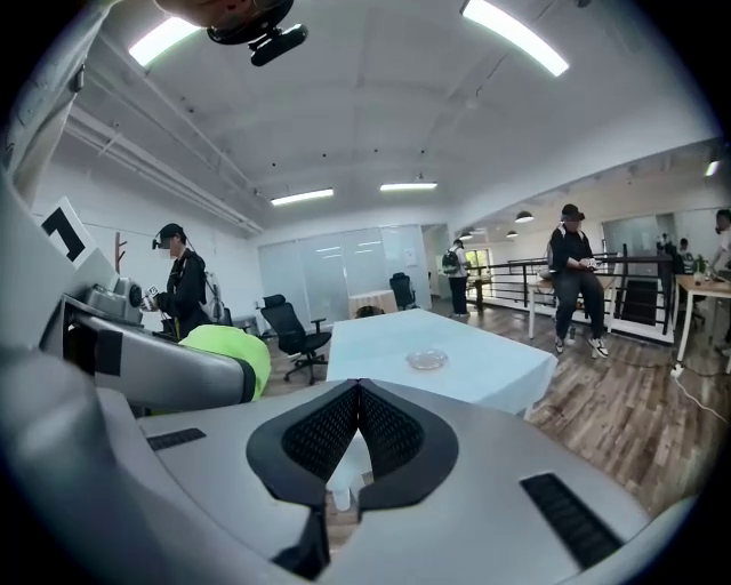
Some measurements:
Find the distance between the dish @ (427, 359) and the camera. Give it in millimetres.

Approximately 611 mm.

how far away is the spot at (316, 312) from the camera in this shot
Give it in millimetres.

It's roughly 4015 mm from the lens.

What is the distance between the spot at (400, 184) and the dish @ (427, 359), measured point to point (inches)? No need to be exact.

Just about 134 in.

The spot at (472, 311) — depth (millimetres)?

Somewhere near 3483 mm.

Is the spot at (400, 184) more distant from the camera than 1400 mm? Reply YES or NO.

YES

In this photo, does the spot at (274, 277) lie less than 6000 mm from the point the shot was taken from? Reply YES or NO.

YES

